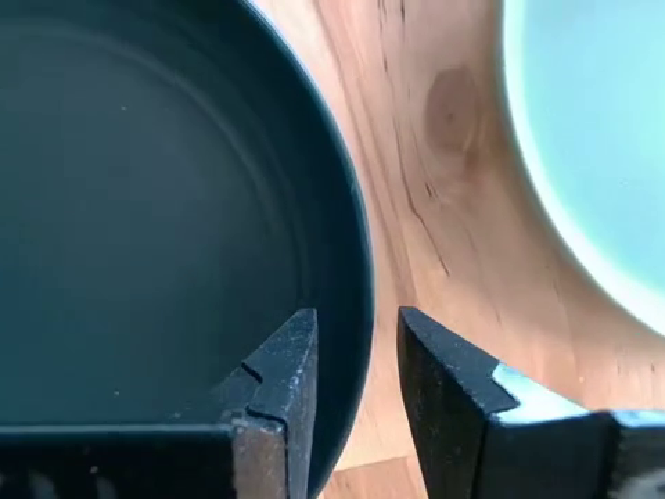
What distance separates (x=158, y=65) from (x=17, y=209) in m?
0.061

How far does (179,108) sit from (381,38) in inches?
2.51

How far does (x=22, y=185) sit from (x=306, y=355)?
0.110m

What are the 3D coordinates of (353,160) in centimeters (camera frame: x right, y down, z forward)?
(0.6, -2.7, 13.8)

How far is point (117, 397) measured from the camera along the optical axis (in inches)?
5.44

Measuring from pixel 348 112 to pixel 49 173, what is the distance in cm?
9.2

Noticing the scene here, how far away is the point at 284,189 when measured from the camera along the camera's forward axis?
0.134m

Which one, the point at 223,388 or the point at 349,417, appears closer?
the point at 223,388

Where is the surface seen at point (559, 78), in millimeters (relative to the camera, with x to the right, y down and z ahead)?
(66, -50, 133)

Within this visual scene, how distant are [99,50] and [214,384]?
106 mm

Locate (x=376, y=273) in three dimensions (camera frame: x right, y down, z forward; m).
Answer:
(0.014, 0.008, 0.141)

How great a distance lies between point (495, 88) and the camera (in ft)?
0.446

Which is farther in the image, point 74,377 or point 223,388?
point 74,377

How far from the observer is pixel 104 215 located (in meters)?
0.133

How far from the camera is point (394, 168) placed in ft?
0.453

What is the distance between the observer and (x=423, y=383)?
0.085m

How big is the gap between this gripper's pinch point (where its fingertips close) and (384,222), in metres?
0.042

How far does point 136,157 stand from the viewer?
0.132 metres

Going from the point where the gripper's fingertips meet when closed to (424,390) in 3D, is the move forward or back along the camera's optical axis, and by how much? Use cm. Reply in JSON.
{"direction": "back", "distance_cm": 2.5}

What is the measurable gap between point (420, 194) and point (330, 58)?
0.161 feet

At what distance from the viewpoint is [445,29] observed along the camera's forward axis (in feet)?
0.440

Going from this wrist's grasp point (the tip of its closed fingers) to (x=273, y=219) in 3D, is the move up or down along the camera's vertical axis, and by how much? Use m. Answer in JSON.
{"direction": "up", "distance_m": 0.028}

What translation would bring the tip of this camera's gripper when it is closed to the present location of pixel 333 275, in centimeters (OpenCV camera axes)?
(-0.6, -1.1, 2.4)

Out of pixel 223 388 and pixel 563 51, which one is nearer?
pixel 223 388

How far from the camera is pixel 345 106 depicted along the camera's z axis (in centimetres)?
13.6
